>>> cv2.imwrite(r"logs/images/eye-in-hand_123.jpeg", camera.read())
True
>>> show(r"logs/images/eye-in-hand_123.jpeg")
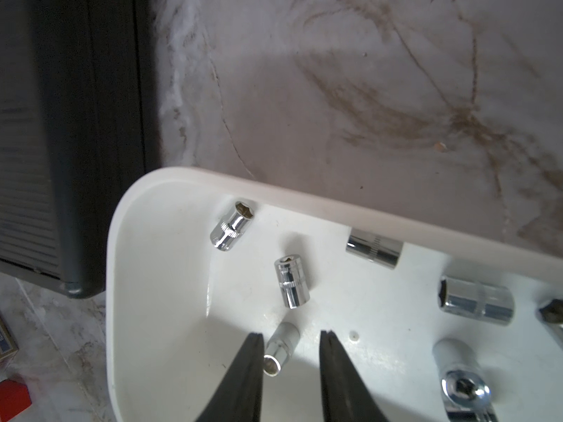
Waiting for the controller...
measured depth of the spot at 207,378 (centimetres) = 18
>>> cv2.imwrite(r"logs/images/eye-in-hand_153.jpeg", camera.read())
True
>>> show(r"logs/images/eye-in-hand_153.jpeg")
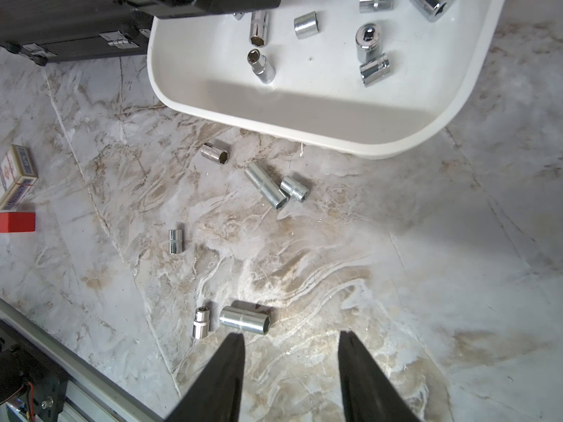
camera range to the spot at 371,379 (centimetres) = 7
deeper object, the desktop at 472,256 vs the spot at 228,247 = spot at 228,247
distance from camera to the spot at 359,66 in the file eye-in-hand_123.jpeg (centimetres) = 12
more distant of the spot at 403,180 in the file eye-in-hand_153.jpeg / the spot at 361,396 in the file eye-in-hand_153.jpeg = spot at 403,180 in the file eye-in-hand_153.jpeg
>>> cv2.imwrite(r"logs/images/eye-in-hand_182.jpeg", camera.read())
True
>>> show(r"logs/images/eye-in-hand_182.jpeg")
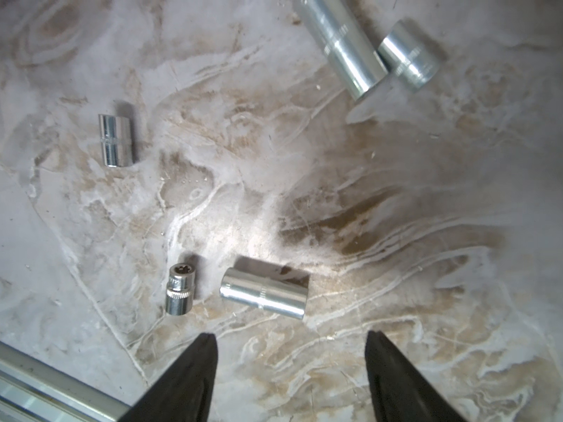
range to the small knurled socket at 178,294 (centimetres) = 14
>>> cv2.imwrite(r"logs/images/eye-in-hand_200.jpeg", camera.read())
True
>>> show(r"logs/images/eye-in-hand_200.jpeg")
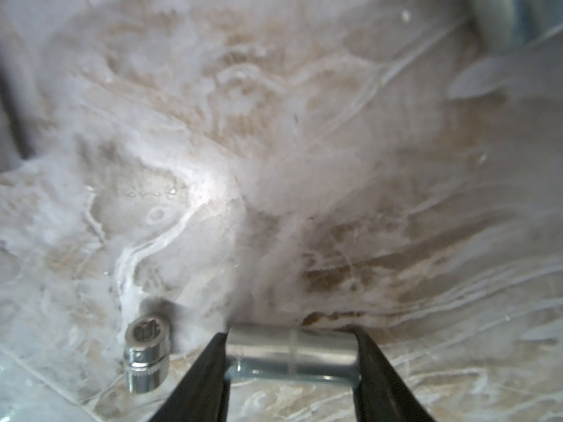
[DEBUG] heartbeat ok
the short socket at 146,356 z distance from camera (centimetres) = 9
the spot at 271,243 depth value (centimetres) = 8
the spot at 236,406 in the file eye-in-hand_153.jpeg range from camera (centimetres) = 9
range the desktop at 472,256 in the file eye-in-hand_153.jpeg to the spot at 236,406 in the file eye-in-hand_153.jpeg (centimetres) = 18
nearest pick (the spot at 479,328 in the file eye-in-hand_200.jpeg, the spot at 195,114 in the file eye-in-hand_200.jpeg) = spot at 195,114 in the file eye-in-hand_200.jpeg
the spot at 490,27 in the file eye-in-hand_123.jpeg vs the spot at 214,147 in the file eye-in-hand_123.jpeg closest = spot at 490,27 in the file eye-in-hand_123.jpeg
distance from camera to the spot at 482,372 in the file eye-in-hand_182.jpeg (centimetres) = 13
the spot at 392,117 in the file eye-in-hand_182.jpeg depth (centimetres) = 11
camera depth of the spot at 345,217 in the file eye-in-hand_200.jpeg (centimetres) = 7
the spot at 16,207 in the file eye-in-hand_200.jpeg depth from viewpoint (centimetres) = 8
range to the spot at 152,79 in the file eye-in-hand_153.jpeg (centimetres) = 20
